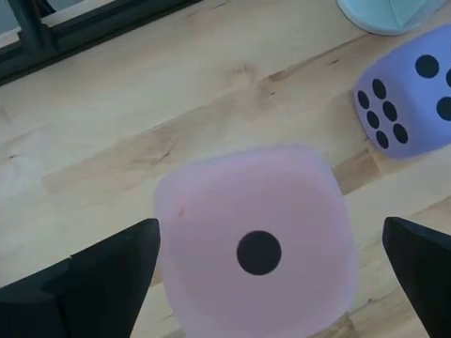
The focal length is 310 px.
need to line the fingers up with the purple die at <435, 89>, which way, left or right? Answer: right
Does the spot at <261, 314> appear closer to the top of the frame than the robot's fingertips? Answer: no
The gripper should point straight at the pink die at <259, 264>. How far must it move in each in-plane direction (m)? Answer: left 0.006; down 0.017
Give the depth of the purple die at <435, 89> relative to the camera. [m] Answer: 0.208
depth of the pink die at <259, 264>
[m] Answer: 0.116
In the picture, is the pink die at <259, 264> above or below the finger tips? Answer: below
